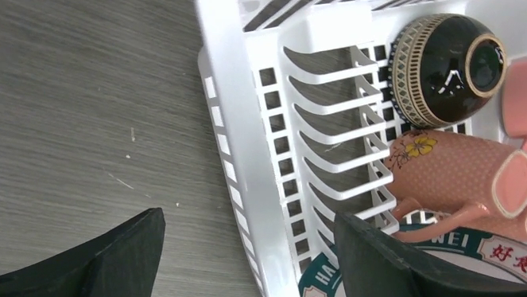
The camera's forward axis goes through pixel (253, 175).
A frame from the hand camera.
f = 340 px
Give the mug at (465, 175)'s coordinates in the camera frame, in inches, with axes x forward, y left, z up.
[10.9, -6.8, 0.0]

